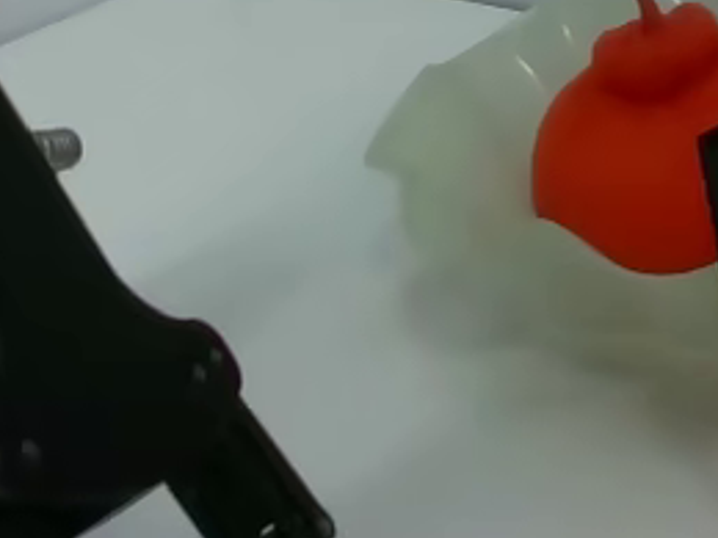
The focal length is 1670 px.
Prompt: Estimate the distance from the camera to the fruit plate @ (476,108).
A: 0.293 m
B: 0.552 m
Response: B

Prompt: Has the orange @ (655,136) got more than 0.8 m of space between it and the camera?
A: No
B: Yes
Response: A

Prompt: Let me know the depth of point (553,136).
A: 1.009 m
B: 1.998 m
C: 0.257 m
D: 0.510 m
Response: D

